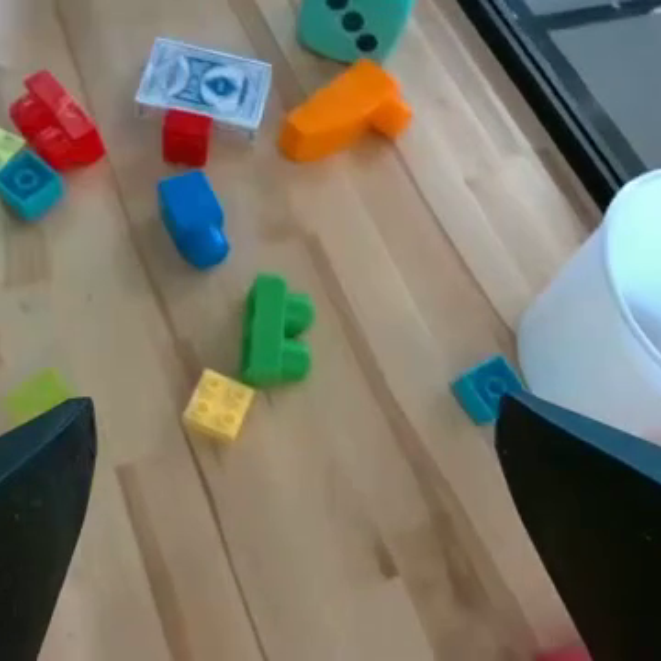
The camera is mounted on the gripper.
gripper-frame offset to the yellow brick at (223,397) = left by 30 mm, then down by 103 mm, then forward by 213 mm
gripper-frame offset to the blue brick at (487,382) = right by 130 mm, then down by 105 mm, then forward by 238 mm
